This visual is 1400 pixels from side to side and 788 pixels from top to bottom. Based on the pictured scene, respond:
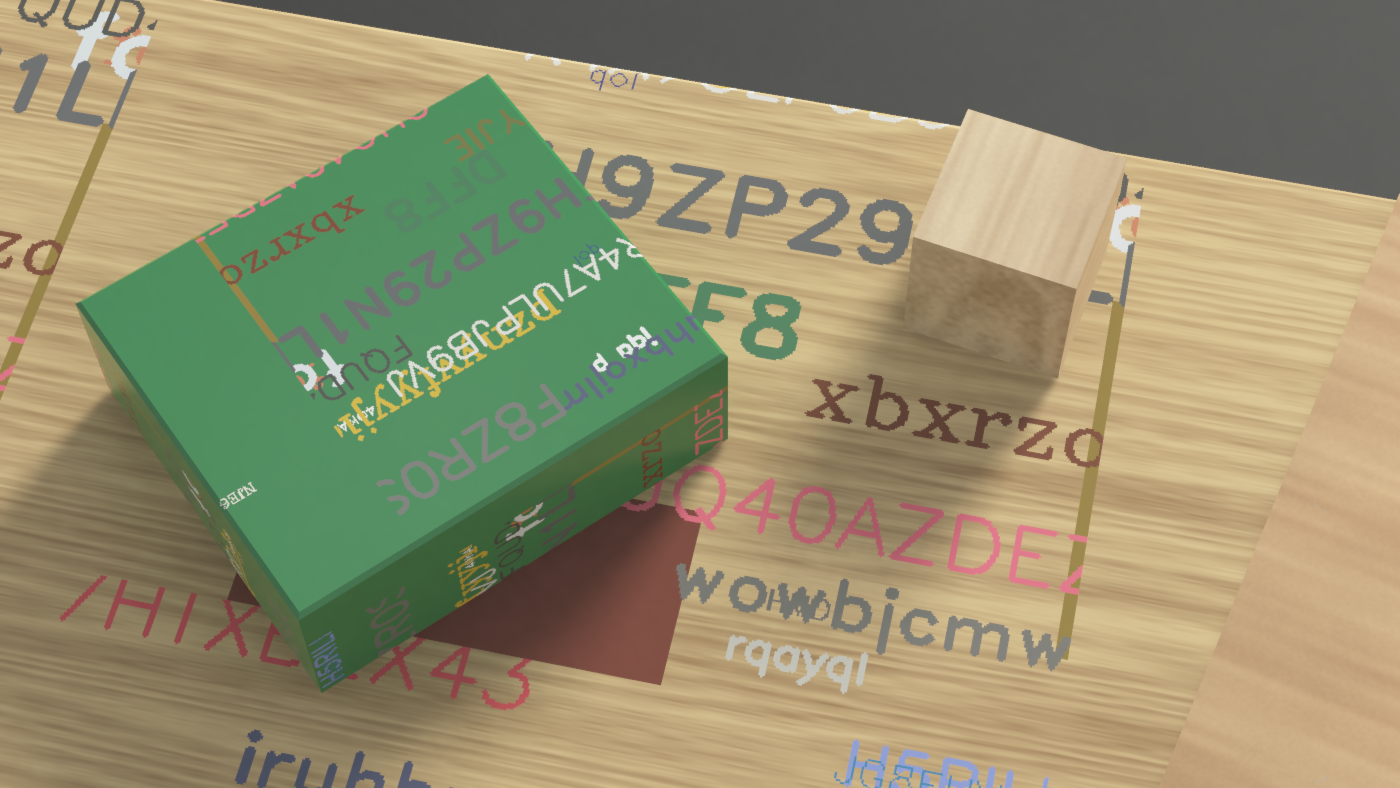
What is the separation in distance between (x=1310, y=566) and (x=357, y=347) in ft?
0.532

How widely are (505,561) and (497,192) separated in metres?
0.063

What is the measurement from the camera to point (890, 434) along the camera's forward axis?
1.469ft

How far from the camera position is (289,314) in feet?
1.404

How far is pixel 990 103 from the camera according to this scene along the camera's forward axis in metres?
1.565

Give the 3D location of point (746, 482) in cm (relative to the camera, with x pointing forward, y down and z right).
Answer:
(44.3, 1.5, 0.8)

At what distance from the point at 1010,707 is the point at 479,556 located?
0.089 meters

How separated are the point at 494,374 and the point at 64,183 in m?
0.106

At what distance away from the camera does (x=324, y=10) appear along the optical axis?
1.606 m

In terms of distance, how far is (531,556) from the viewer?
0.433 metres

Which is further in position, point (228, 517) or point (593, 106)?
point (593, 106)

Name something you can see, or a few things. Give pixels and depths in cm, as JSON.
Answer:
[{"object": "box", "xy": [408, 376], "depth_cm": 42.1}]

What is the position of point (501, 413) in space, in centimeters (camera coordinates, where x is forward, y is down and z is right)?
(41.8, 0.3, -3.2)

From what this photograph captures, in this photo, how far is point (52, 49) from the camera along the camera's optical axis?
49.3 centimetres

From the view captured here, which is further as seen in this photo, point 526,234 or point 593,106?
point 593,106

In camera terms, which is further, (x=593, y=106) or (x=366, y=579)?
(x=593, y=106)

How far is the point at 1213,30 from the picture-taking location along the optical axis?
1.591 m

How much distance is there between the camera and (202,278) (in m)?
0.432
